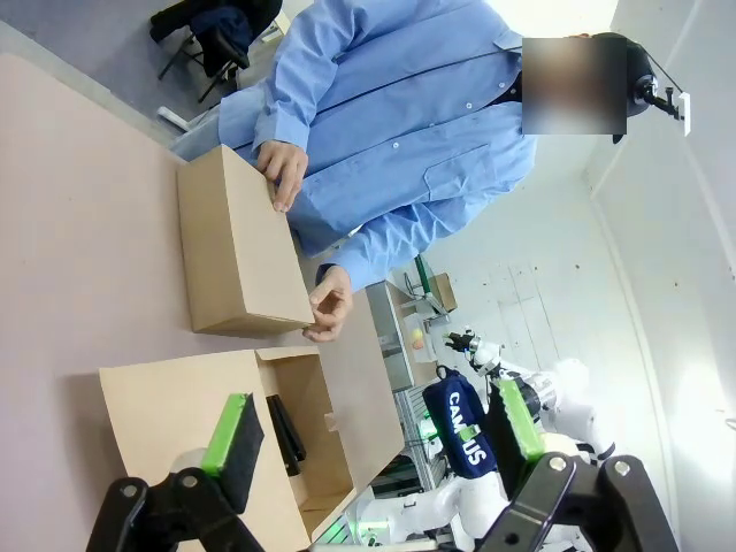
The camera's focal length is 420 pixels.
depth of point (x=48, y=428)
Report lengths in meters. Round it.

Maybe 0.25 meters.

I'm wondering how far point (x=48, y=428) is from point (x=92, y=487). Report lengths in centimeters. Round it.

They're about 6 centimeters apart.

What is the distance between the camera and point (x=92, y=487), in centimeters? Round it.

That's 27 centimeters.

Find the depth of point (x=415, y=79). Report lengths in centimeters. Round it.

The camera is 65 centimeters from point (x=415, y=79).

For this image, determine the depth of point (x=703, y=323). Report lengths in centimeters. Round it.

Its depth is about 219 centimeters.

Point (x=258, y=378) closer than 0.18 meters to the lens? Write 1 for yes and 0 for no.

0

